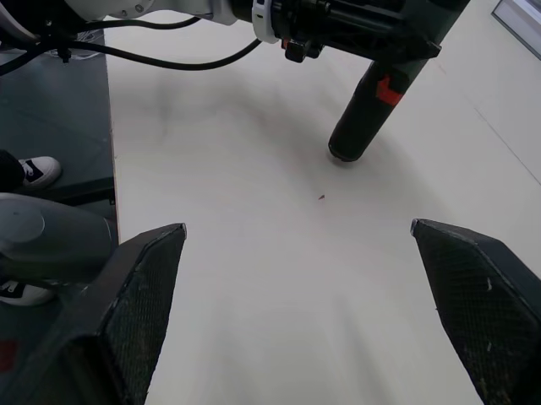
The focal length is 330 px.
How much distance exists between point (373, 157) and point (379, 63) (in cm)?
10.0

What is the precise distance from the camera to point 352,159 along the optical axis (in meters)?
0.270

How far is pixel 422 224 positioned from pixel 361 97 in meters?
0.154

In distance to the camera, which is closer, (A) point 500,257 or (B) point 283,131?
(A) point 500,257

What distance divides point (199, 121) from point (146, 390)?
0.803ft

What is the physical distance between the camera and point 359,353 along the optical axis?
0.647 feet

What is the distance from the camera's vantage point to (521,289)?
62 millimetres

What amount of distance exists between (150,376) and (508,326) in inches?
2.93

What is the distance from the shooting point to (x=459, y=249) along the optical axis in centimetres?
7.9

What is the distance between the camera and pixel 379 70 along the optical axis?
20.9 centimetres

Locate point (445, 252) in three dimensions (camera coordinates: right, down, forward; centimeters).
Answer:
(4.6, 1.3, 8.5)

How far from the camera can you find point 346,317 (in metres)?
0.209

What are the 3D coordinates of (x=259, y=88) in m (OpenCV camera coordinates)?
(-0.006, -0.110, 0.318)

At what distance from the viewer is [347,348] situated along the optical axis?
0.652ft

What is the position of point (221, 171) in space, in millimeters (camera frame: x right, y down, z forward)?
(-35, -25, 263)

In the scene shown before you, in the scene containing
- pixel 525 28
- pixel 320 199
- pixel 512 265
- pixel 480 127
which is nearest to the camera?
pixel 512 265

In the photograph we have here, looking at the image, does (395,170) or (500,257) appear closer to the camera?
(500,257)

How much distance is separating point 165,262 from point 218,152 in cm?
19.7

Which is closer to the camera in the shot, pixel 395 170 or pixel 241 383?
pixel 241 383

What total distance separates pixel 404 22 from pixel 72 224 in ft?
1.296

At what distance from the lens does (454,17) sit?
17.3cm

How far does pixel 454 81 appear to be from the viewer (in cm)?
37.9

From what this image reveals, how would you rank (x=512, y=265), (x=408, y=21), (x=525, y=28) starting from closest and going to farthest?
(x=512, y=265)
(x=408, y=21)
(x=525, y=28)
